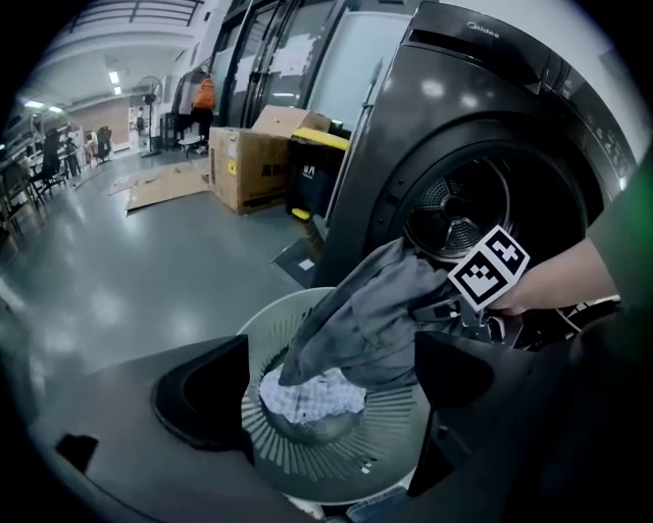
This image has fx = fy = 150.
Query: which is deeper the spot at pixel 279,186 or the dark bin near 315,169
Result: spot at pixel 279,186
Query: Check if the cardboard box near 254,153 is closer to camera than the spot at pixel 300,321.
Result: No
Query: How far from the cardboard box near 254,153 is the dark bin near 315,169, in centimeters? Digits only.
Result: 34.8
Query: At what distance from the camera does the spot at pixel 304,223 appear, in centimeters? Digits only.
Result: 99.9
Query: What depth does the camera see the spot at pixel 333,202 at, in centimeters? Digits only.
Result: 58.6
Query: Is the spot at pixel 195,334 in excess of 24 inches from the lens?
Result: No
